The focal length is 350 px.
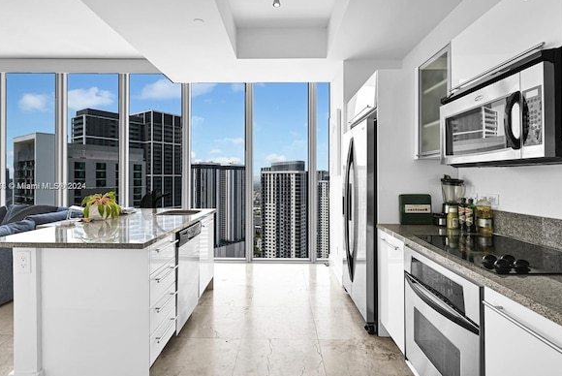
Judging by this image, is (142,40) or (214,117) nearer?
(142,40)

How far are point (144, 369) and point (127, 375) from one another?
0.34 feet

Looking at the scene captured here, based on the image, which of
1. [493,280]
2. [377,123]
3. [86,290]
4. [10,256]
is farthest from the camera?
[10,256]

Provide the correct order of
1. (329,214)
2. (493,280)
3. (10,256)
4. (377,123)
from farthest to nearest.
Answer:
(329,214), (10,256), (377,123), (493,280)

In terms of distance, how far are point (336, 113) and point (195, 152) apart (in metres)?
2.29

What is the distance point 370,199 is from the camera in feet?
9.16

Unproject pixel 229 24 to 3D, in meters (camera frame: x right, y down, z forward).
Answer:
(-0.54, -1.68, 3.55)

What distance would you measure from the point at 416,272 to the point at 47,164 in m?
5.67

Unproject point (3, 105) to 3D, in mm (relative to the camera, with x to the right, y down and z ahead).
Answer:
(-4377, -1306, 5332)

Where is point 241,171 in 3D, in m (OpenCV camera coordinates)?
(-0.61, -0.26, 5.38)

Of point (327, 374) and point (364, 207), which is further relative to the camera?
point (364, 207)

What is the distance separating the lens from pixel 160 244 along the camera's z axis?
219cm

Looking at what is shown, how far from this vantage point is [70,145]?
541 centimetres

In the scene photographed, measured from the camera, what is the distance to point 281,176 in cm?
539

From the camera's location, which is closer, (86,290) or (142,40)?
(86,290)

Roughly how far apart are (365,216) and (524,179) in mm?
1116

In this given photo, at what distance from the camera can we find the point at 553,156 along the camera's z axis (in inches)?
54.0

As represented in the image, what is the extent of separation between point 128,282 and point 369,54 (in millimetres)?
3361

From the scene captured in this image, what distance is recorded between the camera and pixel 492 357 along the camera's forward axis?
1275mm

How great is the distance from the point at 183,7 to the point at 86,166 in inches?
143

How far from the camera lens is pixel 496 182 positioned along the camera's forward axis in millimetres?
2342

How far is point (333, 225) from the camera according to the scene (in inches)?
193

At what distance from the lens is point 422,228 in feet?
8.40
